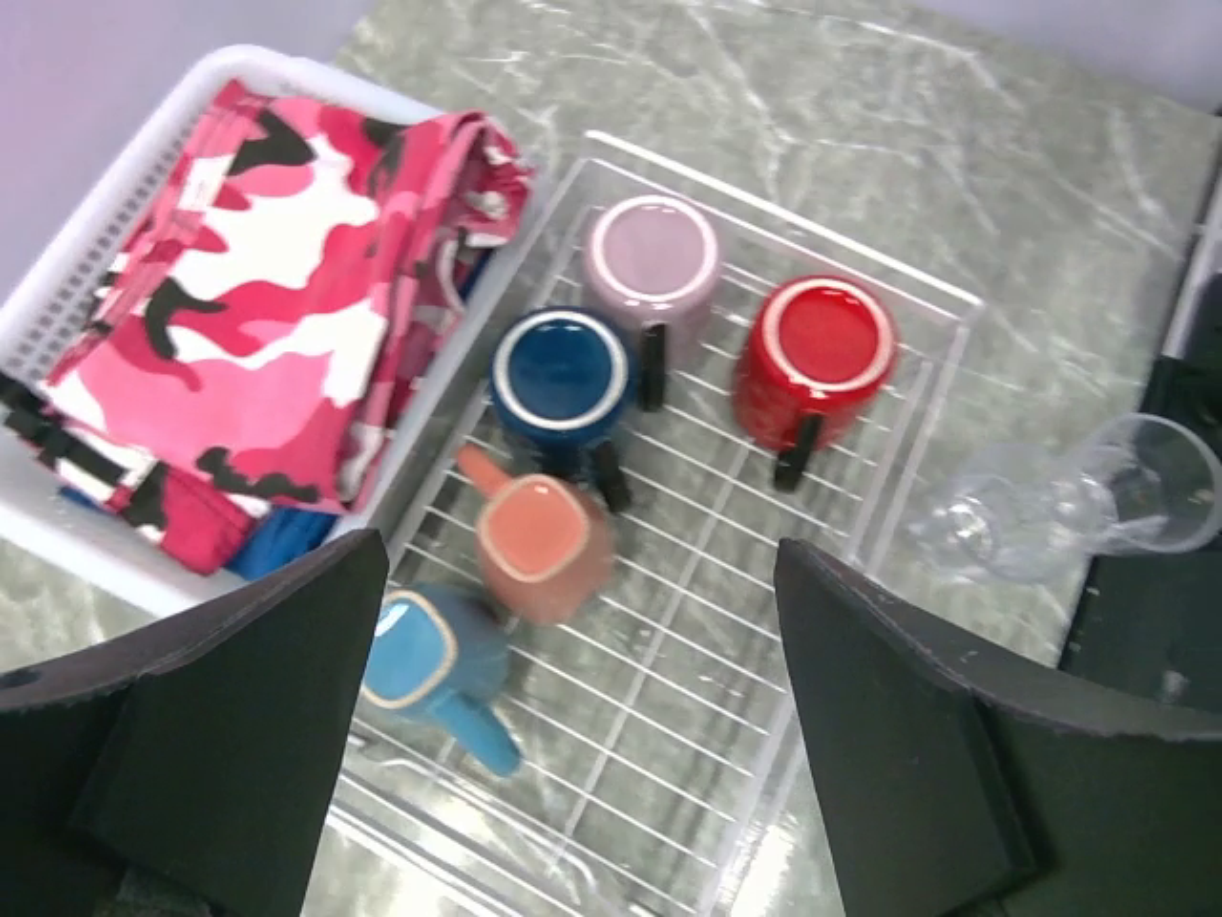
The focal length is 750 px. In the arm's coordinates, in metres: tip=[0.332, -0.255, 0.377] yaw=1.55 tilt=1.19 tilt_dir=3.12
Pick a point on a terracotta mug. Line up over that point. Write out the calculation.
Terracotta mug: at (545, 543)
Where the gripper would land: (607, 657)
Offset right in the image ≈ -0.029 m
Offset up in the image ≈ 0.046 m
Image right, in the arm's axes = (cos(yaw), sin(yaw)) = (cos(1.55), sin(1.55)) = (0.021, 1.000)
Image up, in the arm's axes = (-sin(yaw), cos(yaw)) = (-1.000, 0.021)
Move = offset right * image right + offset up * image up = -0.029 * (0.021, 1.000) + 0.046 * (-1.000, 0.021) = (-0.047, -0.028) m
Target = tip + move = (0.332, -0.255) + (-0.047, -0.028) = (0.285, -0.283) m
Distance to move = sqrt((-0.047)^2 + (-0.028)^2) = 0.055 m
Lined up before the move (within 0.02 m)? 0.055 >= 0.02, so no
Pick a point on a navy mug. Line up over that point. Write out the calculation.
Navy mug: at (562, 386)
Where the gripper would land: (607, 657)
Offset right in the image ≈ -0.025 m
Offset up in the image ≈ 0.137 m
Image right, in the arm's axes = (cos(yaw), sin(yaw)) = (cos(1.55), sin(1.55)) = (0.021, 1.000)
Image up, in the arm's axes = (-sin(yaw), cos(yaw)) = (-1.000, 0.021)
Move = offset right * image right + offset up * image up = -0.025 * (0.021, 1.000) + 0.137 * (-1.000, 0.021) = (-0.138, -0.022) m
Target = tip + move = (0.332, -0.255) + (-0.138, -0.022) = (0.194, -0.277) m
Distance to move = sqrt((-0.138)^2 + (-0.022)^2) = 0.140 m
Lined up before the move (within 0.02 m)? 0.140 >= 0.02, so no
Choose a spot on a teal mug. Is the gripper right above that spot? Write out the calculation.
Teal mug: at (440, 658)
Where the gripper would land: (607, 657)
Offset right in the image ≈ -0.077 m
Offset up in the image ≈ -0.010 m
Image right, in the arm's axes = (cos(yaw), sin(yaw)) = (cos(1.55), sin(1.55)) = (0.021, 1.000)
Image up, in the arm's axes = (-sin(yaw), cos(yaw)) = (-1.000, 0.021)
Move = offset right * image right + offset up * image up = -0.077 * (0.021, 1.000) + (-0.010) * (-1.000, 0.021) = (0.008, -0.077) m
Target = tip + move = (0.332, -0.255) + (0.008, -0.077) = (0.340, -0.332) m
Distance to move = sqrt(0.008^2 + (-0.077)^2) = 0.077 m
Lined up (within 0.02 m)? 0.077 >= 0.02, so no
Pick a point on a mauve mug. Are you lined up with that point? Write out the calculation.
Mauve mug: at (652, 253)
Where the gripper would land: (607, 657)
Offset right in the image ≈ 0.024 m
Offset up in the image ≈ 0.220 m
Image right, in the arm's axes = (cos(yaw), sin(yaw)) = (cos(1.55), sin(1.55)) = (0.021, 1.000)
Image up, in the arm's axes = (-sin(yaw), cos(yaw)) = (-1.000, 0.021)
Move = offset right * image right + offset up * image up = 0.024 * (0.021, 1.000) + 0.220 * (-1.000, 0.021) = (-0.219, 0.029) m
Target = tip + move = (0.332, -0.255) + (-0.219, 0.029) = (0.113, -0.226) m
Distance to move = sqrt((-0.219)^2 + 0.029^2) = 0.221 m
Lined up (within 0.02 m)? 0.221 >= 0.02, so no
